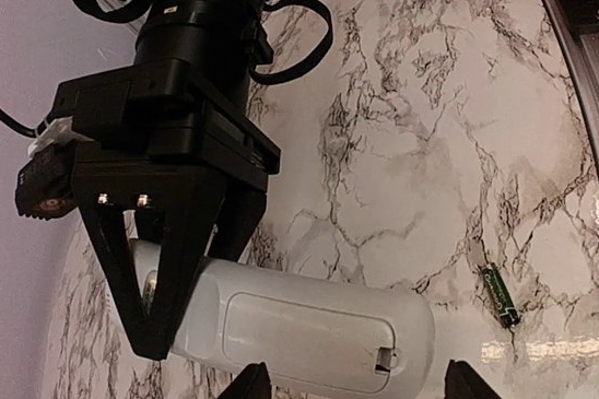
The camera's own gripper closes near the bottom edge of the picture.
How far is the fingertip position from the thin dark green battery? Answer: 14.2 centimetres
